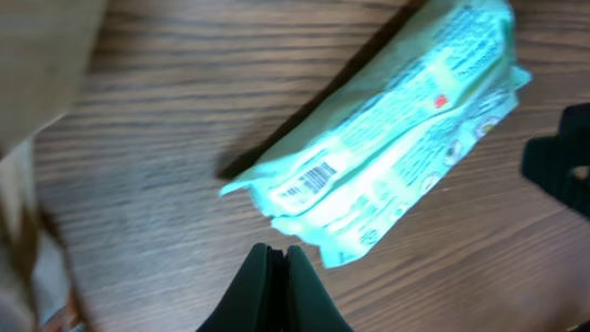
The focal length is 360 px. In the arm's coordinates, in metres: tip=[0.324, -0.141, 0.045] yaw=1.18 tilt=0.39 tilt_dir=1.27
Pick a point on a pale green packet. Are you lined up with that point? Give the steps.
Pale green packet: at (353, 168)
Where the gripper would land: (221, 166)
Offset right in the picture ≈ 0.048 m
Offset up in the picture ≈ 0.000 m
Picture right, in the arm's axes = (cos(yaw), sin(yaw)) = (cos(1.18), sin(1.18)) = (0.381, 0.925)
Picture up, in the arm's axes = (-sin(yaw), cos(yaw)) = (-0.925, 0.381)
Move = offset right × picture right + offset up × picture up = 0.048 × (0.381, 0.925) + 0.000 × (-0.925, 0.381) = (0.018, 0.044) m
Target = tip + move = (0.324, -0.141) + (0.018, 0.044) = (0.342, -0.097) m
Distance to move = √(0.018² + 0.044²) = 0.048 m
Lined up (within 0.02 m)? 0.048 ≥ 0.02, so no
